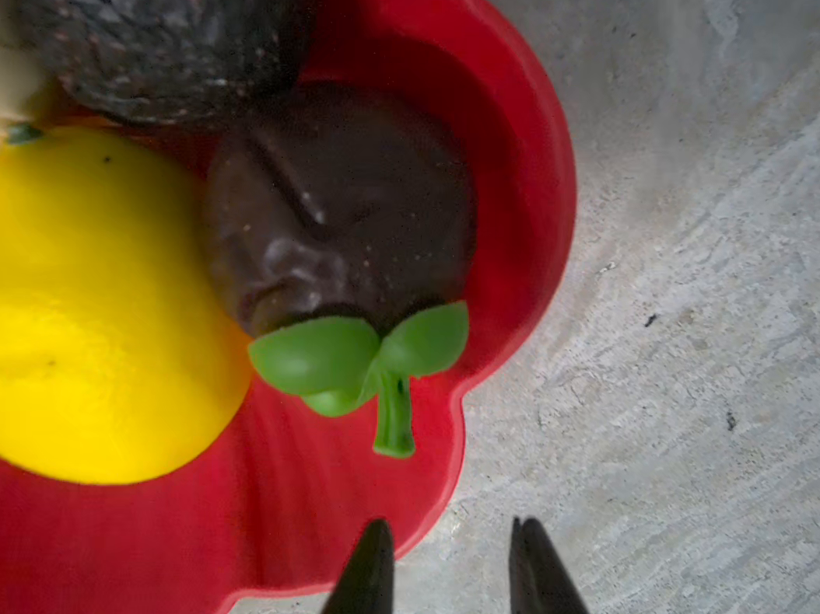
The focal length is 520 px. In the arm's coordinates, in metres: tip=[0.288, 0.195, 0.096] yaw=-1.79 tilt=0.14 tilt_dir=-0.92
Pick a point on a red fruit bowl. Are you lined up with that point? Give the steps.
Red fruit bowl: pixel (58, 574)
Where the gripper would land: (431, 403)
Error right in the picture ≈ -0.113 m
Error up in the picture ≈ -0.060 m
Picture right, in the arm's axes = (cos(yaw), sin(yaw)) = (cos(-1.79), sin(-1.79)) = (-0.217, -0.976)
Picture up, in the arm's axes = (-sin(yaw), cos(yaw)) = (0.976, -0.217)
Move = error right × picture right + error up × picture up = -0.113 × (-0.217, -0.976) + (-0.060) × (0.976, -0.217) = (-0.034, 0.123) m
Goal = tip + move = (0.288, 0.195) + (-0.034, 0.123) = (0.254, 0.318) m
Length of the move = √((-0.034)² + 0.123²) = 0.128 m
Lined up (within 0.02 m)? 0.128 ≥ 0.02, so no
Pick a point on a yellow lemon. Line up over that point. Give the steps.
Yellow lemon: pixel (79, 344)
Where the gripper would land: (431, 403)
Error right in the picture ≈ -0.073 m
Error up in the picture ≈ 0.027 m
Picture right, in the arm's axes = (cos(yaw), sin(yaw)) = (cos(-1.79), sin(-1.79)) = (-0.217, -0.976)
Picture up, in the arm's axes = (-sin(yaw), cos(yaw)) = (0.976, -0.217)
Move = error right × picture right + error up × picture up = -0.073 × (-0.217, -0.976) + 0.027 × (0.976, -0.217) = (0.042, 0.065) m
Goal = tip + move = (0.288, 0.195) + (0.042, 0.065) = (0.330, 0.260) m
Length of the move = √(0.042² + 0.065²) = 0.077 m
Lined up before the move (within 0.02 m)? 0.077 ≥ 0.02, so no
